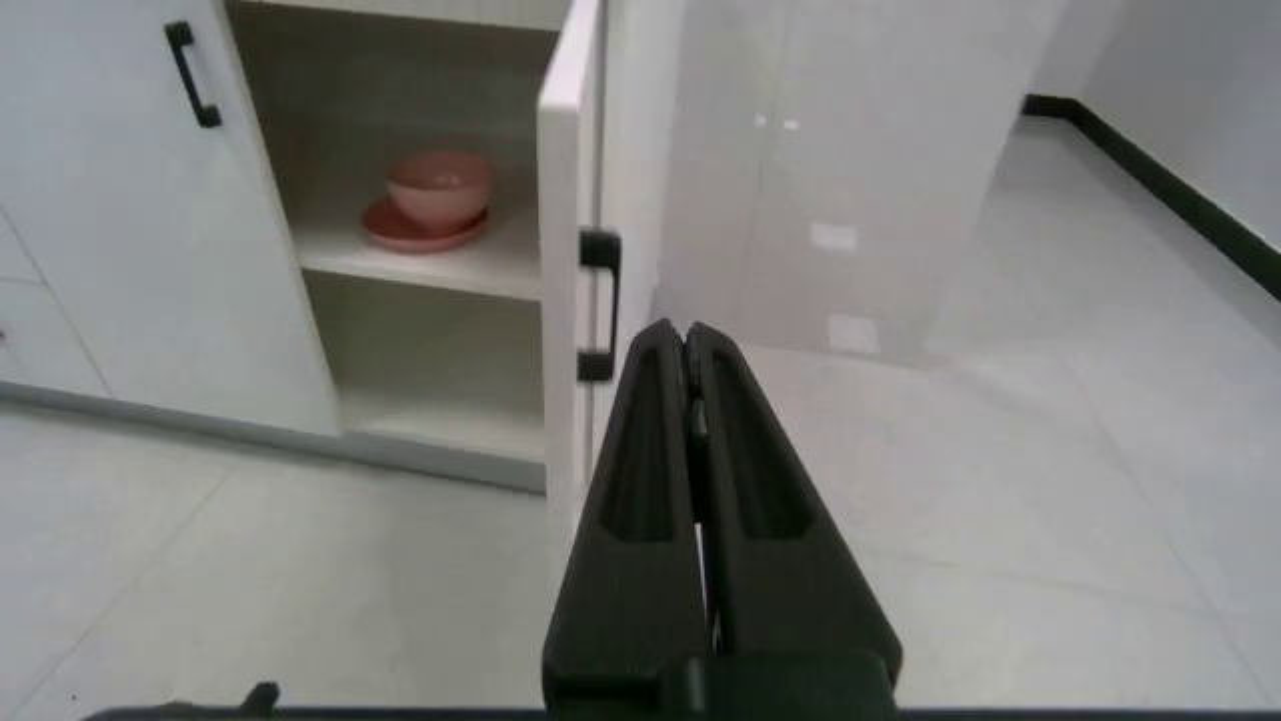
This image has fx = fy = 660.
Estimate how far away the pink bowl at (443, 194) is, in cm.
84.9
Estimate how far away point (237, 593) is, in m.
0.905
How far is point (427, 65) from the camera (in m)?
1.110
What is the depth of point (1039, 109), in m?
2.445
